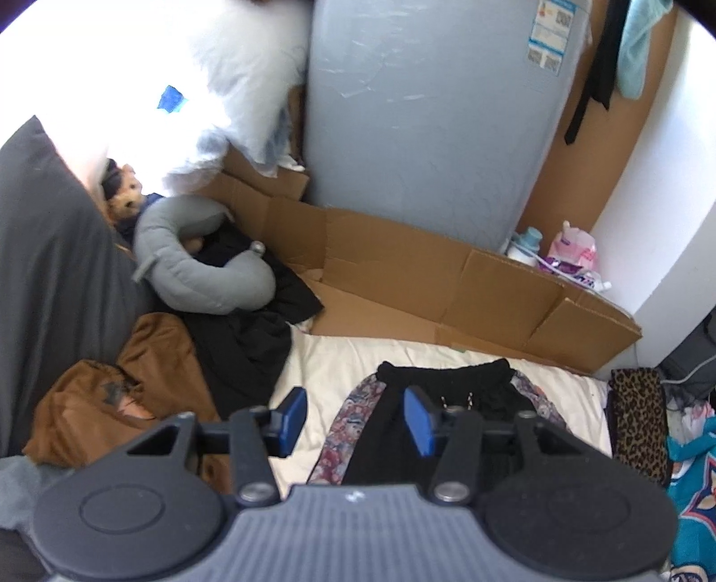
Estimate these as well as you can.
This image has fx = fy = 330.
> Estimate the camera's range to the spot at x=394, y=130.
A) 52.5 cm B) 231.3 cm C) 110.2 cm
A)
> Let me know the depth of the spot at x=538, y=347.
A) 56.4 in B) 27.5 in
B)
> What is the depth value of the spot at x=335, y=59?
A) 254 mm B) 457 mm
B)
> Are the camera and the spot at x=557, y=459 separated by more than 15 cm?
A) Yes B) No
B)
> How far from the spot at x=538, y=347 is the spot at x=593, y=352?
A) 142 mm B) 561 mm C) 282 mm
A)
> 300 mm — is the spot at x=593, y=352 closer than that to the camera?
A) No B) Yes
A)
